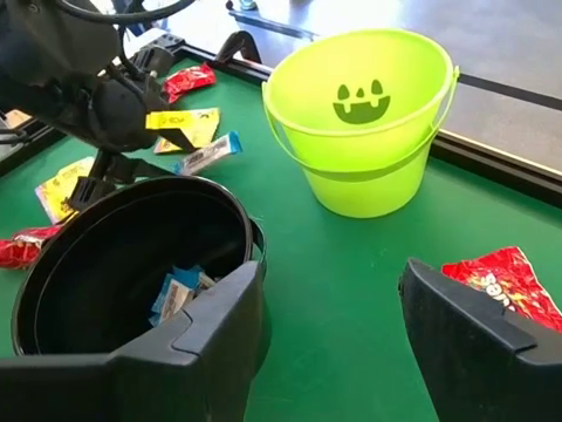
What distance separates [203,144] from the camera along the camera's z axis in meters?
0.473

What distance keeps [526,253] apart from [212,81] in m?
0.463

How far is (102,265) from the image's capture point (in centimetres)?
29.0

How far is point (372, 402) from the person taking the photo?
25.5 centimetres

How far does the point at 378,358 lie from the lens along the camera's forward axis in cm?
27.2

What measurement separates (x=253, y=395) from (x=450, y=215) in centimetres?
22.3

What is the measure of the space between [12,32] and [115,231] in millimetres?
144

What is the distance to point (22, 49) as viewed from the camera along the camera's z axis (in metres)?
0.258

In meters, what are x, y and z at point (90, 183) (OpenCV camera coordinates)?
(-0.178, -0.026, 0.365)

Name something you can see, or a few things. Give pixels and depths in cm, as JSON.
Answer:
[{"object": "black bucket", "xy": [130, 258], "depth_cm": 30.5}]

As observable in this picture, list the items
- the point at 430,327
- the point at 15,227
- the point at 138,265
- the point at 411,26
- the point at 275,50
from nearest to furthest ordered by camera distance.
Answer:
the point at 430,327
the point at 138,265
the point at 15,227
the point at 411,26
the point at 275,50

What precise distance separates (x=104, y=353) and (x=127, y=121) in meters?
0.188

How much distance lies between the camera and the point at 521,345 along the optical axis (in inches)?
2.32

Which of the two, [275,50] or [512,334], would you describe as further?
[275,50]

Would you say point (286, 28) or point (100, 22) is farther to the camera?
point (286, 28)

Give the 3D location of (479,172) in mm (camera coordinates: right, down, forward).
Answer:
(189, -36, 352)

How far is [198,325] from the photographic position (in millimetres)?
66

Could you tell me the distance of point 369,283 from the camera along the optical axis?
0.311 m
